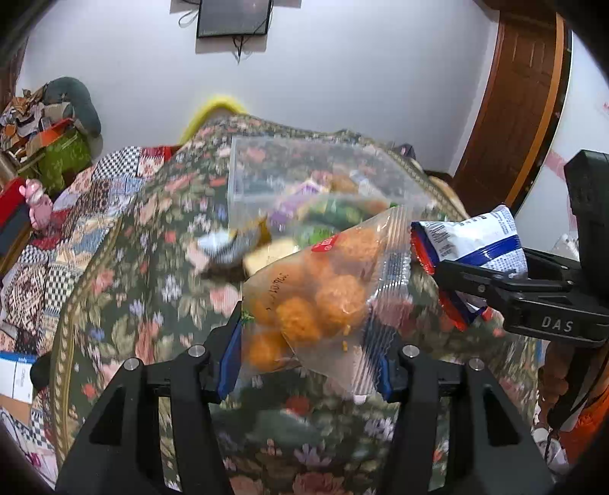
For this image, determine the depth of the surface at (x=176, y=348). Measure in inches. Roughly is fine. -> 7 in
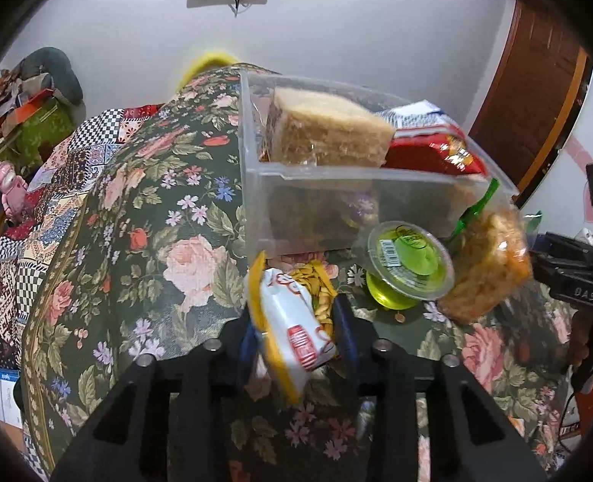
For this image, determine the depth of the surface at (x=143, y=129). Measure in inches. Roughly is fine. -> 12 in
